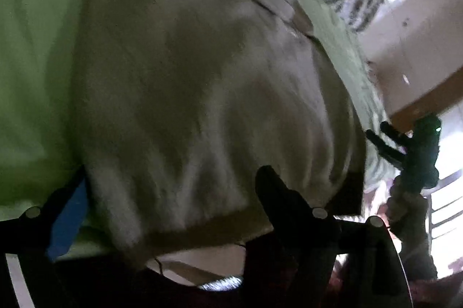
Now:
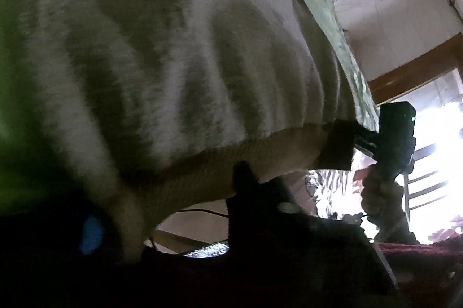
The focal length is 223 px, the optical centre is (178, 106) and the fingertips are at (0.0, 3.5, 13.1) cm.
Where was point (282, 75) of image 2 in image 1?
[288, 147]
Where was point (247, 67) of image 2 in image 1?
[252, 151]
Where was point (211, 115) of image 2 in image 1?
[219, 193]
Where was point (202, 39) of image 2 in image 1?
[213, 137]
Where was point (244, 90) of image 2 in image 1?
[248, 169]
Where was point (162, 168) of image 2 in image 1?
[179, 231]
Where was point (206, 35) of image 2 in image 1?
[217, 132]
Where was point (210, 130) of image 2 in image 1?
[218, 203]
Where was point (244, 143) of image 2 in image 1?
[245, 210]
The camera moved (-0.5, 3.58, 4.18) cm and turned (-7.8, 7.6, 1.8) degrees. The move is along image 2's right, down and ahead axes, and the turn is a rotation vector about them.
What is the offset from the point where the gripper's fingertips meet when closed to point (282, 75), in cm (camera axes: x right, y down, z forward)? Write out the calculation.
Match in image 1: (288, 147)
Lens distortion: too large to triangulate
Estimated depth ≈ 17.0 cm
Right of the camera ≈ 8.6 cm
Down from the camera ≈ -2.6 cm
Offset = (right, down, depth) - fingertips = (8.6, -2.6, 17.0) - (0.0, 3.5, 13.1) = (8.6, -6.1, 3.9) cm
Between the fingers? no
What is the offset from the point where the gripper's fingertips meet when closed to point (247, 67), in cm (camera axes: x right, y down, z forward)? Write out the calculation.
Match in image 1: (252, 151)
Lens distortion: too large to triangulate
Estimated depth ≈ 13.8 cm
Right of the camera ≈ 4.4 cm
Down from the camera ≈ -2.5 cm
Offset = (right, down, depth) - fingertips = (4.4, -2.5, 13.8) - (0.0, 3.5, 13.1) = (4.4, -6.0, 0.7) cm
Between the fingers? no
